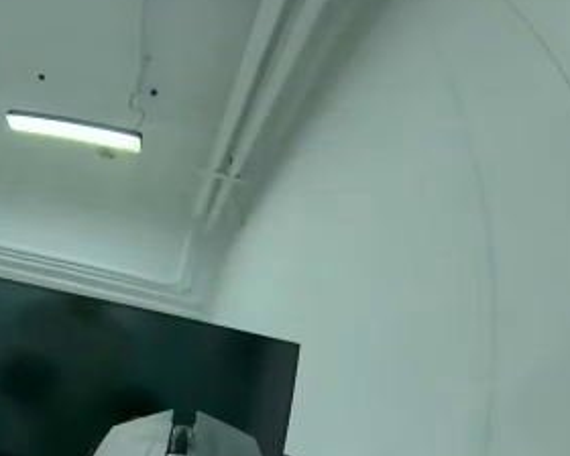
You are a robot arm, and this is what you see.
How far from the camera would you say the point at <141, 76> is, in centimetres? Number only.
255.8
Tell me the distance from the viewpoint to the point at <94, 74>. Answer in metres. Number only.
2.472
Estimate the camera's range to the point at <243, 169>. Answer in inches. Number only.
118.8
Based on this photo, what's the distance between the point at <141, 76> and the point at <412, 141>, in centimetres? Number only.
239.7
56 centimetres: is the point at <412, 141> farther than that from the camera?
yes
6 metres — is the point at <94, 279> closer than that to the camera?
yes
